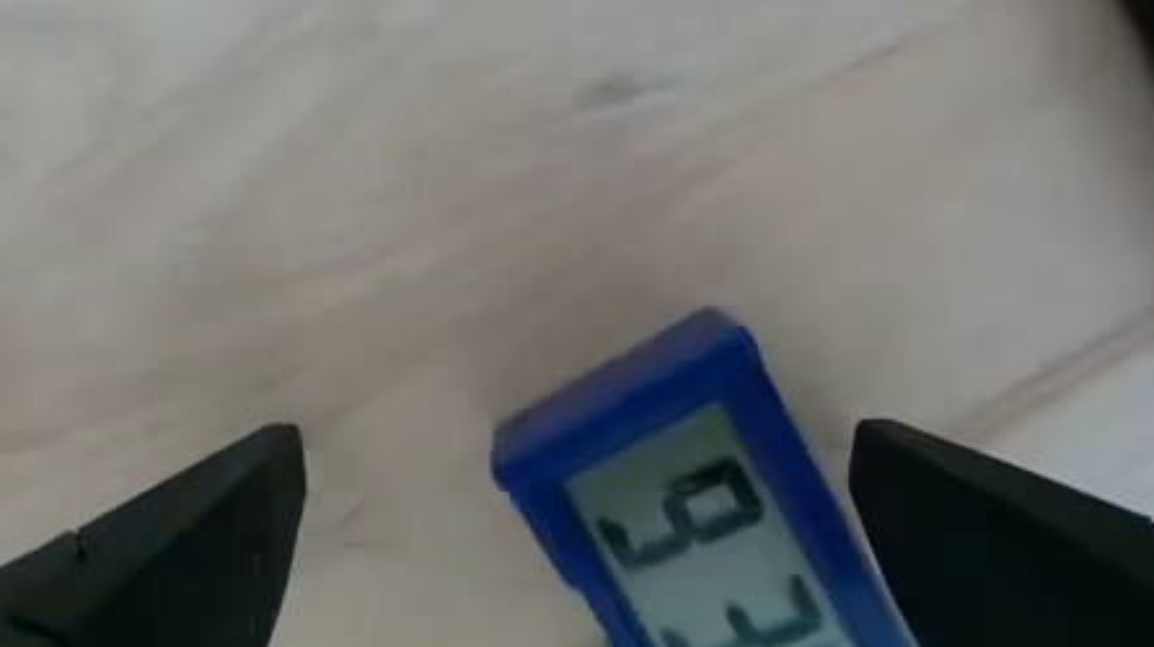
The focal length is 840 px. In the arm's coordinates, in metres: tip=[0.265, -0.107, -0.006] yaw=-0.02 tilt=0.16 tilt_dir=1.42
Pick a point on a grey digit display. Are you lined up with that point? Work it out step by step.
Grey digit display: at (736, 555)
Spot straight below the gripper: (573, 449)
Gap right in the image ≈ 0.021 m
Gap up in the image ≈ -0.015 m
Image right, in the arm's axes = (cos(yaw), sin(yaw)) = (cos(-0.02), sin(-0.02)) = (1.000, -0.020)
Image up, in the arm's axes = (-sin(yaw), cos(yaw)) = (0.020, 1.000)
Move = gap right × image right + gap up × image up = 0.021 × (1.000, -0.020) + (-0.015) × (0.020, 1.000) = (0.021, -0.015) m
Target = tip + move = (0.265, -0.107) + (0.021, -0.015) = (0.286, -0.122) m
Distance to move = √(0.021² + (-0.015)²) = 0.026 m
Lined up (within 0.02 m)? 0.026 ≥ 0.02, so no
